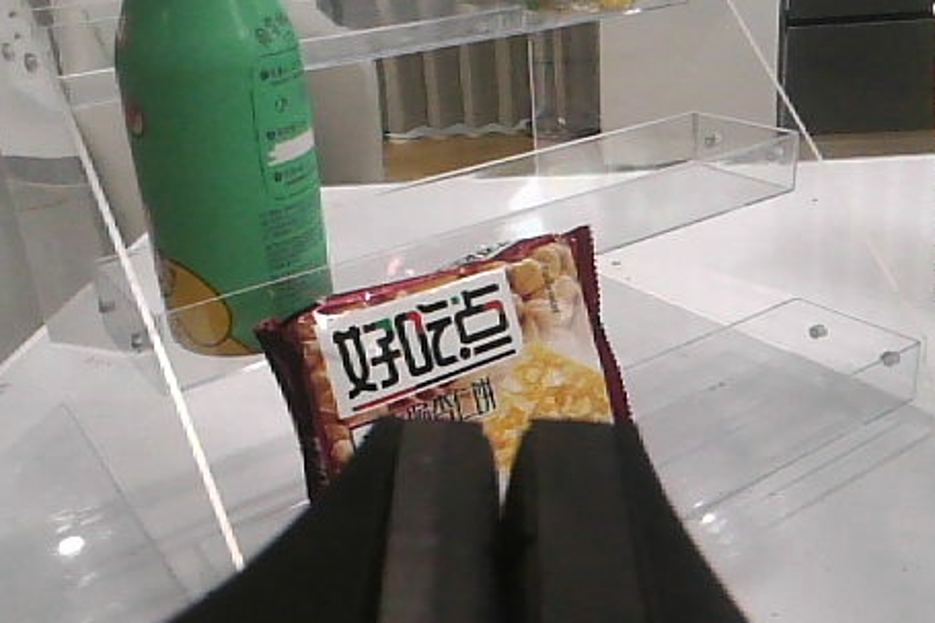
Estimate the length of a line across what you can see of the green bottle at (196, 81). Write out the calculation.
Real size ≈ 6.3 cm
Edges: (121, 96), (301, 62)
Size in the image = √((301 - 121)² + (96 - 62)²) = 183 px
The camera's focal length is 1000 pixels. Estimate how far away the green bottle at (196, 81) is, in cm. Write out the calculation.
Distance from the camera = focal length × real size / size in the image = 1000 × 6.3 / 183 = 34.4 cm
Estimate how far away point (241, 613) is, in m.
0.076
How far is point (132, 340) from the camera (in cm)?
37.4
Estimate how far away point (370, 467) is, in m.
0.104
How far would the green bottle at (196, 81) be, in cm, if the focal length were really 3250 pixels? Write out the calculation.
Distance from the camera = focal length × real size / size in the image = 3250 × 6.3 / 183 = 111.9 cm
